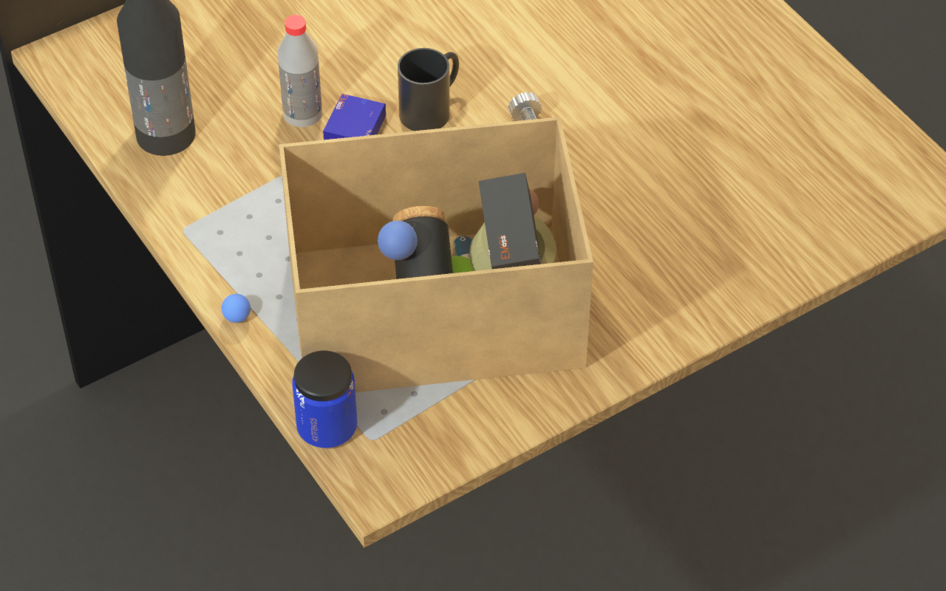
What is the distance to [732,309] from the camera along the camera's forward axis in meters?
3.010

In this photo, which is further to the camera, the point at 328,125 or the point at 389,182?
the point at 328,125

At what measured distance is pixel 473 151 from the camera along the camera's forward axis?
2.958 m

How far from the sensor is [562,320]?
2.857 metres

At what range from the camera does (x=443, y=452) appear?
2854 millimetres

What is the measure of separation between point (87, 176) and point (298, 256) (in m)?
0.694

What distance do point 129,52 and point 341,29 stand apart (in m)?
0.431

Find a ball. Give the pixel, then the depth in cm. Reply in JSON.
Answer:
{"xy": [236, 308], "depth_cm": 296.3}

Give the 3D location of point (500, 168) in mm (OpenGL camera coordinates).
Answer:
(38, 175, -2991)

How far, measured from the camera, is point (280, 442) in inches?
153.82

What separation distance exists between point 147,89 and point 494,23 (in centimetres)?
58.6

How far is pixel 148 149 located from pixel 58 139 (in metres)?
0.381

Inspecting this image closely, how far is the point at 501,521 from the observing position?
380.1 centimetres

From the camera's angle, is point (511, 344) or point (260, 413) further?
point (260, 413)

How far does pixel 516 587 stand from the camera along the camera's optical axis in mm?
3714

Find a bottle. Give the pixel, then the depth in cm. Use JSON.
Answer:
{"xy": [299, 74], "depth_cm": 314.6}

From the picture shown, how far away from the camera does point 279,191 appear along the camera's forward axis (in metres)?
3.145

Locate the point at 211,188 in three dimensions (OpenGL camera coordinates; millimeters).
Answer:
(-378, 155, -3150)

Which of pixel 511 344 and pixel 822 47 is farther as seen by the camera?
pixel 822 47
